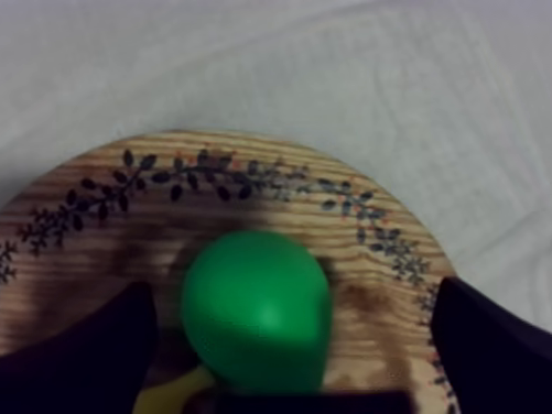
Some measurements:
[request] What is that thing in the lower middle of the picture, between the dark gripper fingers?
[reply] It's a smooth, rounded green object, possibly a toy fruit or vegetable.
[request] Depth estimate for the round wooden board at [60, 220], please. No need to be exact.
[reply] Around 19 centimetres.
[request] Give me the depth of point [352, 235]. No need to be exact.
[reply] About 23 centimetres from the camera.
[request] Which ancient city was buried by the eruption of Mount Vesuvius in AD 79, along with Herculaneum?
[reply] Pompeii
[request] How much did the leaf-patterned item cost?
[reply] Can't tell from the photo
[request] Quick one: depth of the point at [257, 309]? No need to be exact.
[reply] Roughly 16 centimetres.
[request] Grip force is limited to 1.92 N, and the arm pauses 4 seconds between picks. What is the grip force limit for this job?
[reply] 1.92 N
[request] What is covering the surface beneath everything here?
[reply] A pale, whitish cloth
